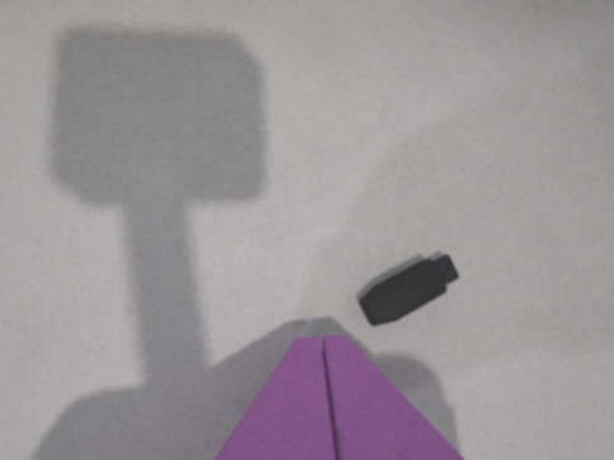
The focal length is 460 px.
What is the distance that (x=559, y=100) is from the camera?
17.2 centimetres

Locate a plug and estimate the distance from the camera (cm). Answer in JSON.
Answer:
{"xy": [408, 290], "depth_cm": 13.1}

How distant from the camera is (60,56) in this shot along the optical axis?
122 millimetres

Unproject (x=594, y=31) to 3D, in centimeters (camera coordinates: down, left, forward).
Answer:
(-7.7, -11.1, 18.5)

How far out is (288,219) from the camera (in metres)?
0.13

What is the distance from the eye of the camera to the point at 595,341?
0.15m

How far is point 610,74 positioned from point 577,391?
0.391 ft

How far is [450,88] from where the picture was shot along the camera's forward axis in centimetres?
15.9

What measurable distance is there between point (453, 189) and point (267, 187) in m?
0.06

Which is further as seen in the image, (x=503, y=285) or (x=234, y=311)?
(x=503, y=285)

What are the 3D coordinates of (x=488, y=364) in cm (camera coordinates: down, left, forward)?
(4.1, -5.4, 14.2)

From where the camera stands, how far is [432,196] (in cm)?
14.8

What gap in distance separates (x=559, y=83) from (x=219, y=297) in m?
0.14

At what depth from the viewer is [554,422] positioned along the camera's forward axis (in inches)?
5.69

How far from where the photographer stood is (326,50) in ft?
0.48

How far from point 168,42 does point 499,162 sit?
11.2 cm
